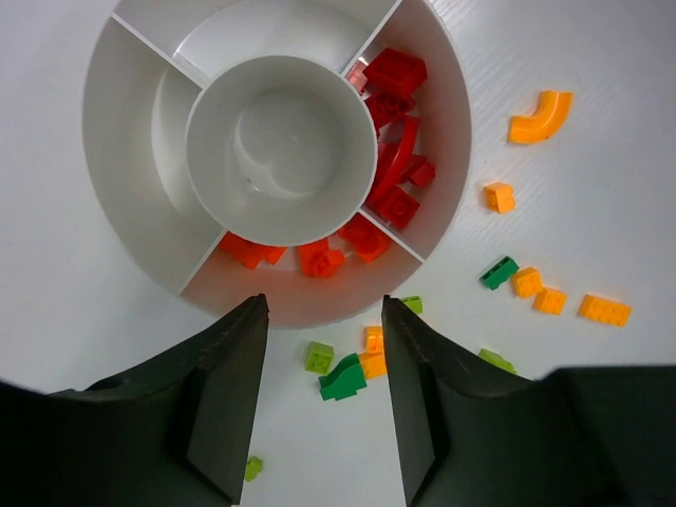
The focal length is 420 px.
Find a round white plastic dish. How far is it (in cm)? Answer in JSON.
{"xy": [282, 145], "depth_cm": 22.2}
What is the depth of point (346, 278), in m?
0.217
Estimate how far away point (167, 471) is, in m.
0.067
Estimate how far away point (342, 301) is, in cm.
19.5
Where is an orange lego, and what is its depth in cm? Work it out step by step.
Position in the image: (597, 308)
Edge pixels: (581, 304), (629, 317)
Span in pixels = √((629 - 581)² + (317 - 304)²) = 50 px
True span ≈ 3.6 cm
Distance = focal length · true span / span in pixels = 420 · 3.6 / 50 = 30.2 cm
